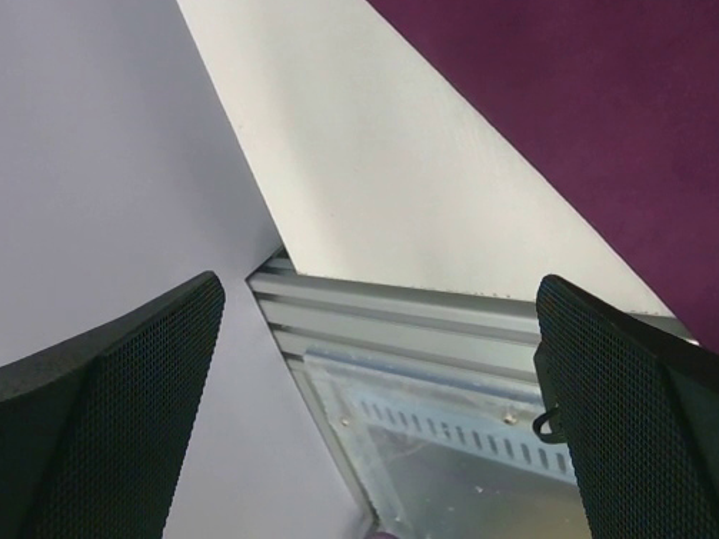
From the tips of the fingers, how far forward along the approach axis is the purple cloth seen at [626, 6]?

3.5 inches

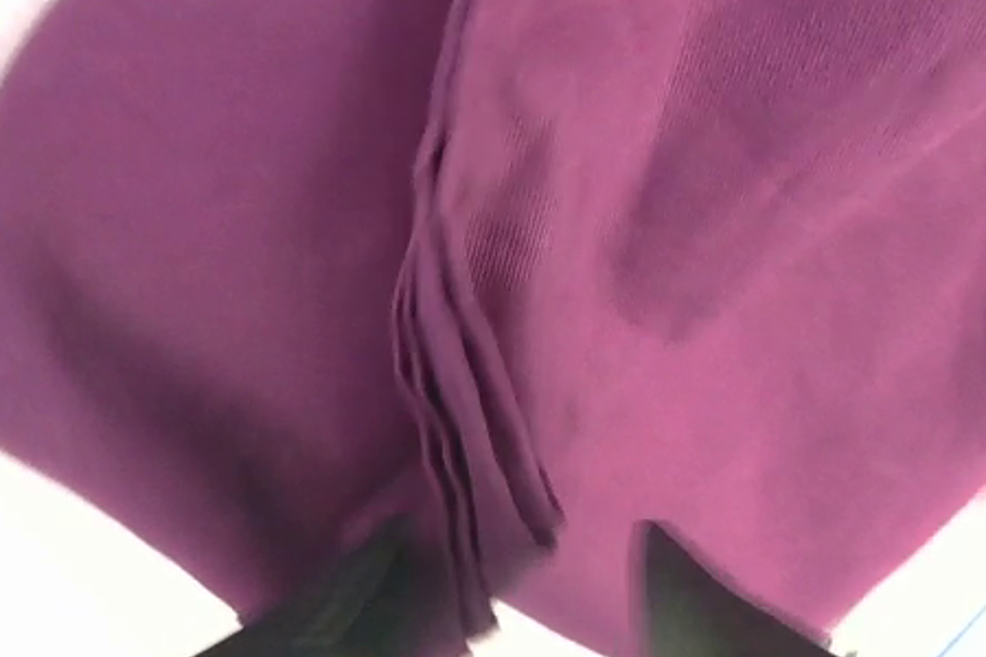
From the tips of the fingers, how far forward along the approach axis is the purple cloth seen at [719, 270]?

1.9 inches

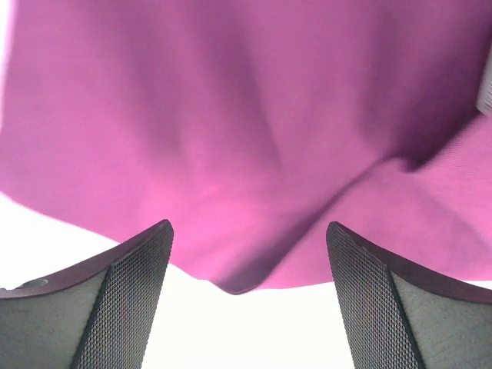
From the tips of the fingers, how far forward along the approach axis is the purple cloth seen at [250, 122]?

2.2 inches

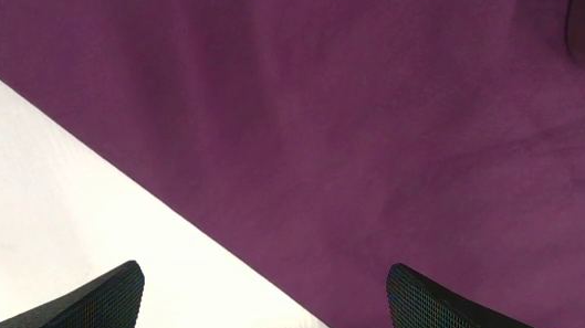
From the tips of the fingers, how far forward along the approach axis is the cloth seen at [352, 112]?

3.7 inches

